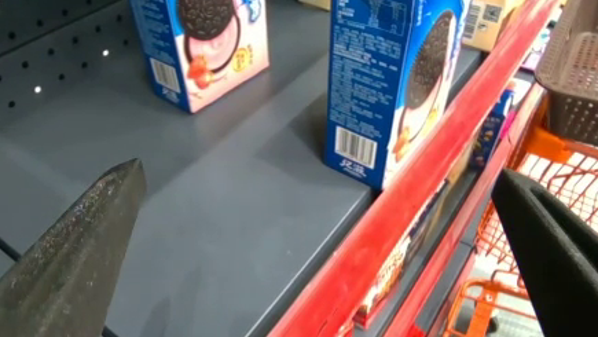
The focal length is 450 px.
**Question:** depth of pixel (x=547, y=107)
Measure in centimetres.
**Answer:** 54.1 cm

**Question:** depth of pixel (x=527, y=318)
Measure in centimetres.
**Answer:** 114.0 cm

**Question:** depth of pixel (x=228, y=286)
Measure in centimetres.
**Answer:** 24.5 cm

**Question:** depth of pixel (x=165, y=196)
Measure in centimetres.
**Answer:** 28.8 cm

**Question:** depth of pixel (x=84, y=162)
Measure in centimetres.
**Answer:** 31.1 cm

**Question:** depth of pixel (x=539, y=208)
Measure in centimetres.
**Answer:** 10.8 cm

